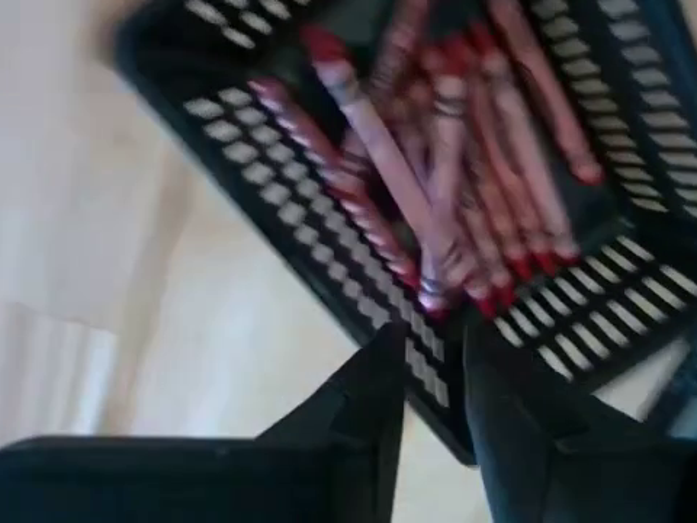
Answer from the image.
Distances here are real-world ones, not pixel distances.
(1) Distance of the spot at pixel 299,141 relative to the spot at pixel 548,372? Roughly is fine.
Solution: The real-world distance between the spot at pixel 548,372 and the spot at pixel 299,141 is approximately 4 inches.
(2) How far into the scene is the spot at pixel 504,86, counting from the camera? Roughly is fine.
Solution: Looking through the camera, the spot at pixel 504,86 is about 6 inches away.
(3) How far is the spot at pixel 504,86 to the spot at pixel 343,34? Roughly is fine.
Solution: The segment joining the spot at pixel 504,86 and the spot at pixel 343,34 has a length of 2 inches.
(4) Let me check the distance from the spot at pixel 526,47 to the spot at pixel 301,153. Roughly is fine.
Solution: distance from the spot at pixel 526,47 to the spot at pixel 301,153 is roughly 3 inches
(5) What distance is the spot at pixel 526,47 from the camera at? Roughly is fine.
Solution: The camera's distance to the spot at pixel 526,47 comes out to 6 inches.
